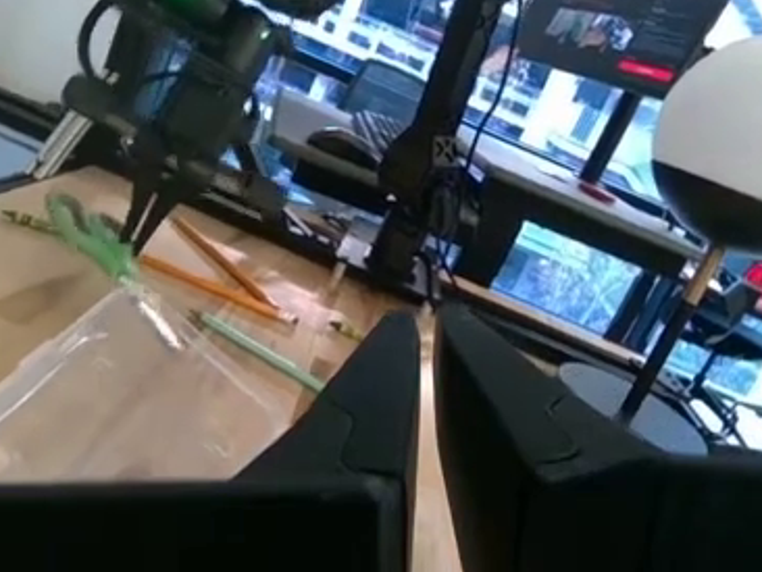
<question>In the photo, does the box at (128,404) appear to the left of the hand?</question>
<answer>yes</answer>
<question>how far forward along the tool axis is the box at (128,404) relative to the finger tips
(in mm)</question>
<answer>239 millimeters.</answer>
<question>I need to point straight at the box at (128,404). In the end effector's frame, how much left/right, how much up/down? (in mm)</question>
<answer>Left by 147 millimeters / down by 186 millimeters.</answer>
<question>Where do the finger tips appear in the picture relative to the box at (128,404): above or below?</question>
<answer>Above.</answer>
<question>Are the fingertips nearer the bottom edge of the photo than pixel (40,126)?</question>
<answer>Yes.</answer>
